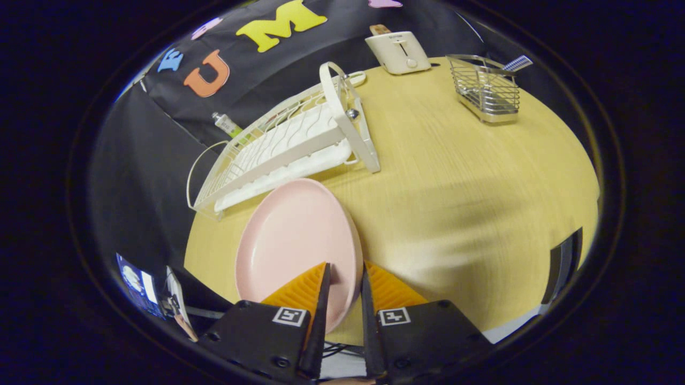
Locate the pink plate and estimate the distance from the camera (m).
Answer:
(291, 240), 0.184 m

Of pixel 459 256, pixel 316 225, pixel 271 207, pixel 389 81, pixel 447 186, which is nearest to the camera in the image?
pixel 459 256

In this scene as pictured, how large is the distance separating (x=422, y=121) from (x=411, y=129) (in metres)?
0.027

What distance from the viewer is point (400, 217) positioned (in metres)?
0.153

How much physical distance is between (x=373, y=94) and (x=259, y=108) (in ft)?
2.002

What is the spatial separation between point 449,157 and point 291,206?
197mm

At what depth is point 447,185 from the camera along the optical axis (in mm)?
147

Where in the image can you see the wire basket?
[485,87]

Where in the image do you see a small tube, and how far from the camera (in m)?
(228, 124), 0.457 m

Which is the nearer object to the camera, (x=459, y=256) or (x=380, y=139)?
(x=459, y=256)

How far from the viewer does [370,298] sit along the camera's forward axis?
3.34 inches

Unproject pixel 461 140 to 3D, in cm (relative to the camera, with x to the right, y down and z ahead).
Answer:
(13.8, -7.8, 16.3)

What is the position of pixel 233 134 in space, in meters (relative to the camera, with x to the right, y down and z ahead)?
(-0.425, -0.266, 0.494)

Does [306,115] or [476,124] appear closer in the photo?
[476,124]

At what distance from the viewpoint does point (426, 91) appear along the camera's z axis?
251 mm

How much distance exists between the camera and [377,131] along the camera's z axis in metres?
0.235

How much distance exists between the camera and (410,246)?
13.5 cm

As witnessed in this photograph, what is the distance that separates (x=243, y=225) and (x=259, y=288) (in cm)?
14.2

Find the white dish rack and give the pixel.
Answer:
(284, 144)

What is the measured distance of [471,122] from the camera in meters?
0.167

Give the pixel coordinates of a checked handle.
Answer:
(517, 63)

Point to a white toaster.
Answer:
(399, 51)

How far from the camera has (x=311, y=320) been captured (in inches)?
2.48
